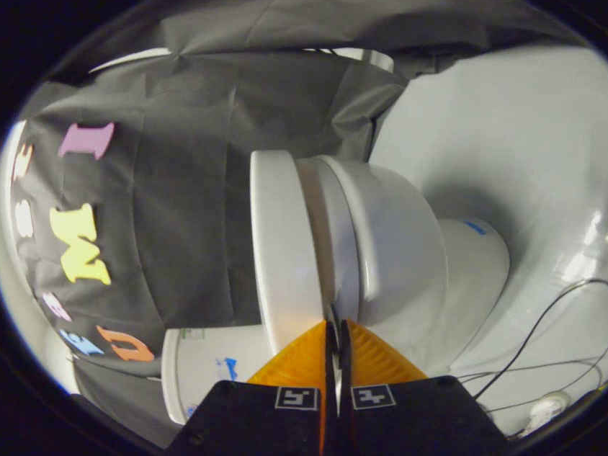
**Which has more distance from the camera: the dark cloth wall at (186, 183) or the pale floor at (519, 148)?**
the dark cloth wall

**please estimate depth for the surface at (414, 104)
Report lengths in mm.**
around 638 mm

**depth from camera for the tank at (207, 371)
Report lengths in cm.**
around 39.1 cm

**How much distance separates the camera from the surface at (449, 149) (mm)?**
around 511 mm

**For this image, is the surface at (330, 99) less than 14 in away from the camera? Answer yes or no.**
no

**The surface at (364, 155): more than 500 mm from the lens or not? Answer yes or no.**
yes

